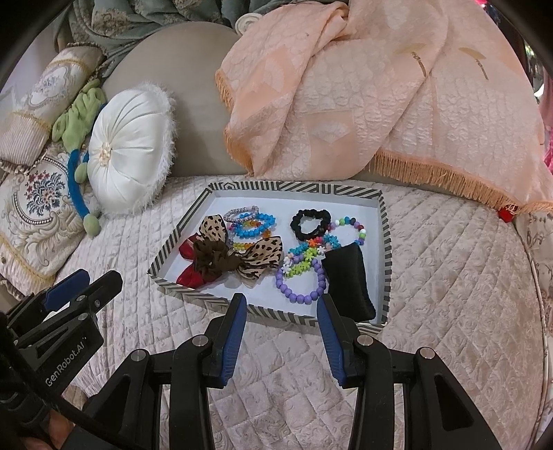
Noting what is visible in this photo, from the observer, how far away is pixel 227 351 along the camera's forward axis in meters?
0.076

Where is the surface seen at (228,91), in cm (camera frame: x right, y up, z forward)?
(-10.8, 33.8, 37.1)

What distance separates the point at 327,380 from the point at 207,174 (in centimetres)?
57.1

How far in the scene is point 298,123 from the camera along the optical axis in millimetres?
369

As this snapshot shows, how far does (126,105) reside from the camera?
35.0 cm

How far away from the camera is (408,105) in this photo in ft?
0.828

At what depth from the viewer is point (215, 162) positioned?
530 mm

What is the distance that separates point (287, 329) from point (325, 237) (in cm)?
13.3

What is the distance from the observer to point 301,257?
0.944 feet

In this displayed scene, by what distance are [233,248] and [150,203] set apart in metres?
0.323

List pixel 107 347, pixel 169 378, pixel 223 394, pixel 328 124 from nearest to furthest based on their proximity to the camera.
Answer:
pixel 169 378
pixel 223 394
pixel 107 347
pixel 328 124

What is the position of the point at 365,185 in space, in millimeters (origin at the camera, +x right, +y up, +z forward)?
(173, 119, 389)

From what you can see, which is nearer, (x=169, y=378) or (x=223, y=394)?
(x=169, y=378)

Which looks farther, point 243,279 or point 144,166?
point 144,166

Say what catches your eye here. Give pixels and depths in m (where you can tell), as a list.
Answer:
- leopard bow [263, 255]: 0.294 m
- striped-rim tray [293, 187]: 0.363 m
- purple bead bracelet [300, 287]
- black scrunchie [309, 221]: 0.340 m
- black pouch [349, 280]: 0.216 m
- round white cushion [128, 145]: 0.379 m

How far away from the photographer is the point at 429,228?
290 millimetres

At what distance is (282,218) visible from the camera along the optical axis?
1.160 ft

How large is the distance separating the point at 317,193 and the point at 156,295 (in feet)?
1.042
